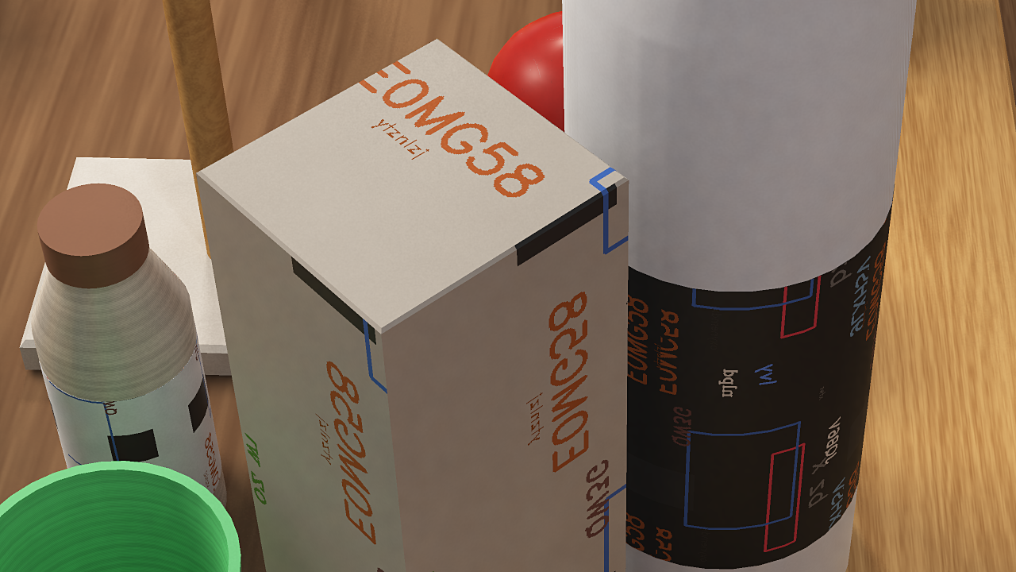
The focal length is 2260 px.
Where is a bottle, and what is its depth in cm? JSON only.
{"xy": [120, 342], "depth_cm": 65.2}
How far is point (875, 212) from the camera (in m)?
0.581
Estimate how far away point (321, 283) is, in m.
0.499
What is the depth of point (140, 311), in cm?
65.2
